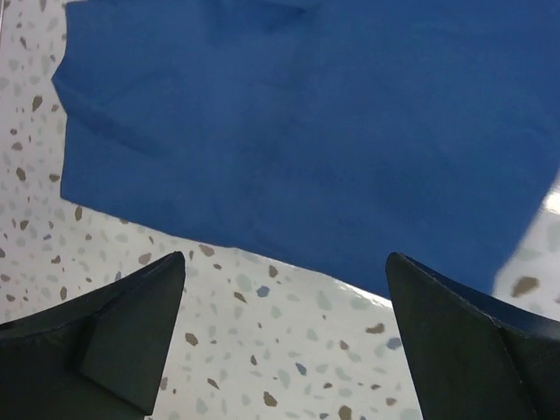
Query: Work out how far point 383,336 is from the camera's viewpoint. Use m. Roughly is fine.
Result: Estimated at 0.35 meters.
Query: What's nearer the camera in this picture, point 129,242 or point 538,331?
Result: Point 538,331, it seems.
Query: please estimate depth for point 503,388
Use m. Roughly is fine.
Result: 0.07 meters.
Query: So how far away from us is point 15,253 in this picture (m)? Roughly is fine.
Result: 0.52 meters.
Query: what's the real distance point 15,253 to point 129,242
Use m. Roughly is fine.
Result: 0.21 meters
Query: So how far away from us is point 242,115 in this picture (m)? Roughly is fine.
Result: The depth is 0.37 meters.
